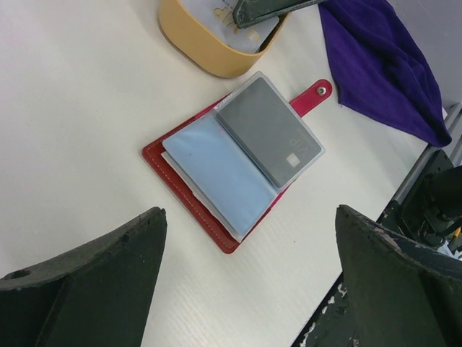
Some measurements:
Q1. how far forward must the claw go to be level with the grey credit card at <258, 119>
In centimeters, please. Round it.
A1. 14 centimeters.

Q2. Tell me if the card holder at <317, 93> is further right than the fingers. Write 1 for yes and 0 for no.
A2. 1

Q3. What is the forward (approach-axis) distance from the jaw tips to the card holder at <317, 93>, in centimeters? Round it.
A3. About 20 centimeters along the axis.

